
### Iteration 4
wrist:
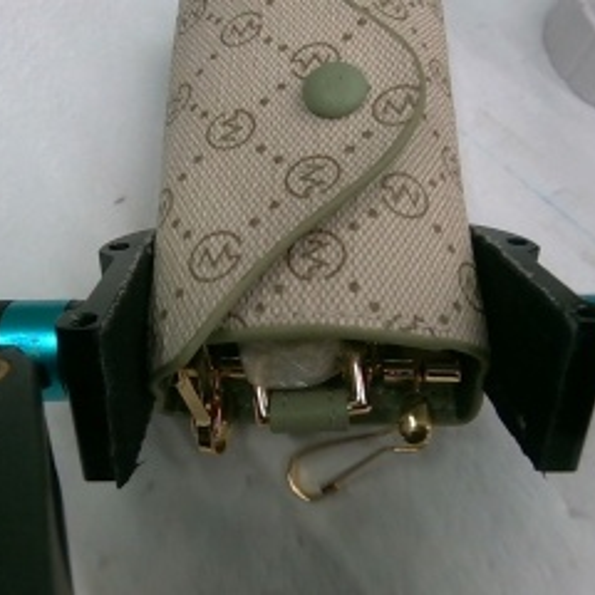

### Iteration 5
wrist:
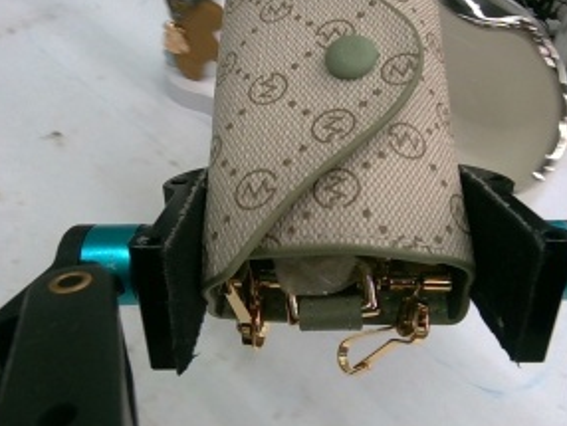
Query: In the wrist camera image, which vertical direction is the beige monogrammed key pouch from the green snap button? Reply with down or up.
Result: down
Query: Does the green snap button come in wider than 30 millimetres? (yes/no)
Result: no
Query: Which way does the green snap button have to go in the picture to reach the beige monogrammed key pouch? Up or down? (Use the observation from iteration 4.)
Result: down
